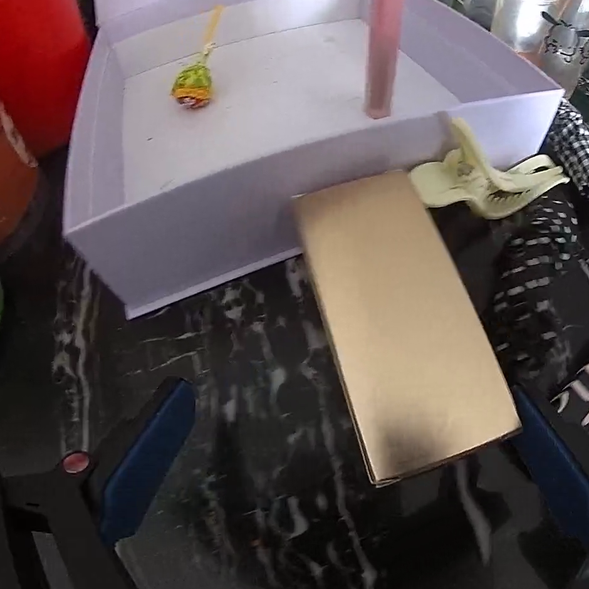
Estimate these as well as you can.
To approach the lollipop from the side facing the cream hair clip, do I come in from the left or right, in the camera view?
Right.
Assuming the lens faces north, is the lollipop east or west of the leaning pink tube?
West.
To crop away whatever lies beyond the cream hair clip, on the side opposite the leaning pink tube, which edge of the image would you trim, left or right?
Right.
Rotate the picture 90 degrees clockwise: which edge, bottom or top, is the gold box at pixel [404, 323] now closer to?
Bottom.
